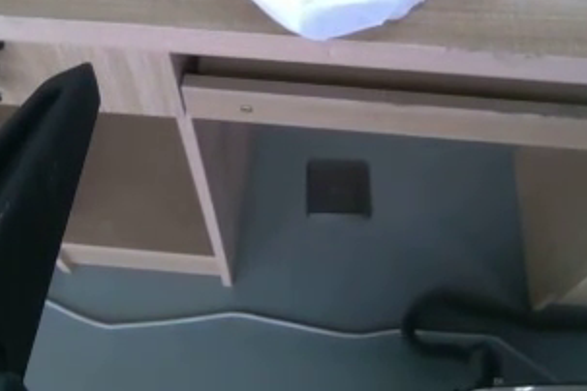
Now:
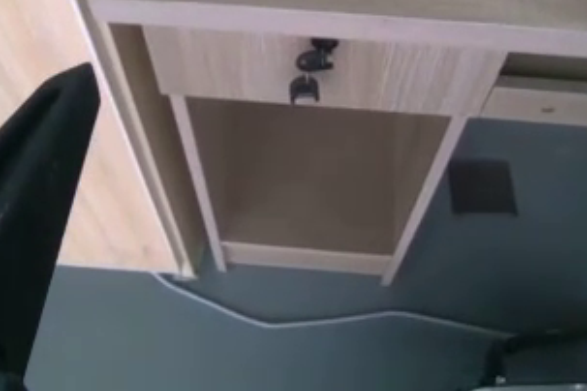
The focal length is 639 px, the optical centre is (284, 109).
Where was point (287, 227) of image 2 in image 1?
[117, 227]
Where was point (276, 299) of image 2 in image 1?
[116, 299]
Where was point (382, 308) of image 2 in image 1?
[221, 309]
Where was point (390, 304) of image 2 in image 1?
[229, 305]
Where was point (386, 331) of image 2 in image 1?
[222, 332]
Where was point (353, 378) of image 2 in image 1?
[183, 378]
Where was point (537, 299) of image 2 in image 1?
[378, 299]
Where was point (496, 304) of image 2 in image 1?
[337, 305]
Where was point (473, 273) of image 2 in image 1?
[317, 274]
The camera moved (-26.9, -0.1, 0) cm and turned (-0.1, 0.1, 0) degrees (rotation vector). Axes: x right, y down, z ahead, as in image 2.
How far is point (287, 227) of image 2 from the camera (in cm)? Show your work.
In image 1: (117, 227)
Lens distortion: small
Corrected for the turn = (117, 227) rotated by (0.1, -0.1, 0) degrees = (116, 226)
Shift in x = 116 − 287 = -171 px
Pixels from centre = 116 − 284 = -168 px
Depth = (focal length × move right − pixels from centre × move ahead) / shift = (639 × (-26.9) − (-168) × 0) / (-171) = (-17189.1 − 0) / (-171) = -17189.1 / (-171) = 100.5 cm
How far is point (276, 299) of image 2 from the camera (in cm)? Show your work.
In image 1: (116, 299)
Lens distortion: small
Corrected for the turn = (116, 299) rotated by (0.1, -0.1, 0) degrees = (115, 298)
Shift in x = 115 − 276 = -161 px
Pixels from centre = 115 − 284 = -169 px
Depth = (focal length × move right − pixels from centre × move ahead) / shift = (639 × (-26.9) − (-169) × 0) / (-161) = (-17189.1 − 0) / (-161) = -17189.1 / (-161) = 106.8 cm
